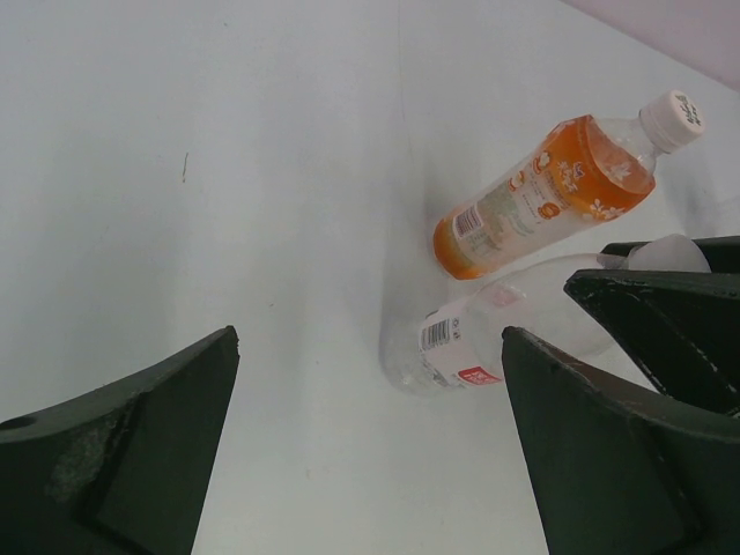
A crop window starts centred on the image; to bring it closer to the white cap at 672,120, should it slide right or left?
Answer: right
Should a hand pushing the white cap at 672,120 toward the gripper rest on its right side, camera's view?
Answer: yes
